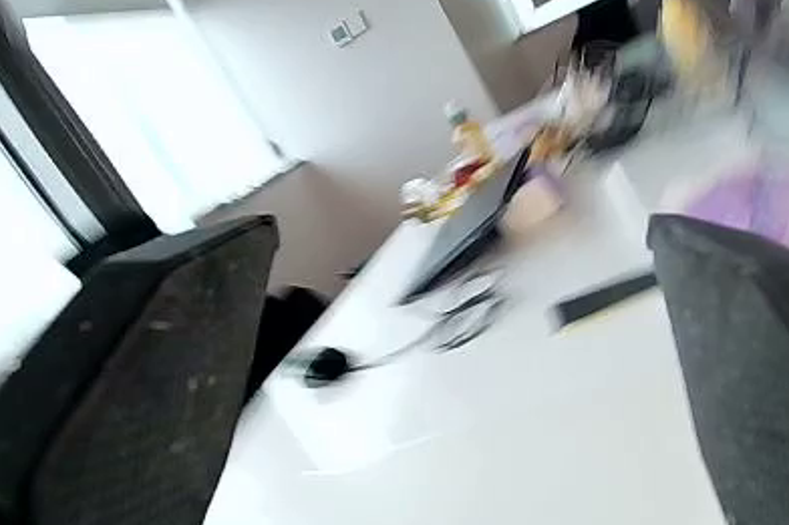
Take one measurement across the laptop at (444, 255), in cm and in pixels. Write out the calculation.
Real span ≈ 25.1 cm
Endpoints: (401, 299), (522, 178)
Span in pixels = √((522 − 401)² + (299 − 178)²) = 171 px
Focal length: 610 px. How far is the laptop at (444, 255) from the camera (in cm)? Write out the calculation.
Distance = focal length × real span / span in pixels = 610 × 25.1 / 171 = 89.5 cm
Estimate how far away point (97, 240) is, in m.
1.45
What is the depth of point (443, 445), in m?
0.51
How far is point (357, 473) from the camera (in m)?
0.54
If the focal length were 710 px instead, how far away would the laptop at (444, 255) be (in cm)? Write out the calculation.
Distance = focal length × real span / span in pixels = 710 × 25.1 / 171 = 104.2 cm
